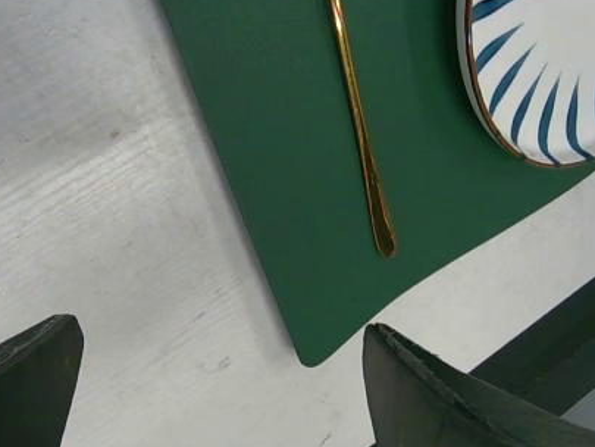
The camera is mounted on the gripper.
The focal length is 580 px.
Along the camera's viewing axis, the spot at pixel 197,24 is 8 inches out.
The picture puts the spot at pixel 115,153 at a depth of 9 inches.
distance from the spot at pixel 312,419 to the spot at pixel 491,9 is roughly 9 inches
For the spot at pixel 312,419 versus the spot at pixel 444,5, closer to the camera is the spot at pixel 444,5.
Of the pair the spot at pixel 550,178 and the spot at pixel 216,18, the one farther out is the spot at pixel 550,178.
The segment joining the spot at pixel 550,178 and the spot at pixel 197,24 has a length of 10 inches.
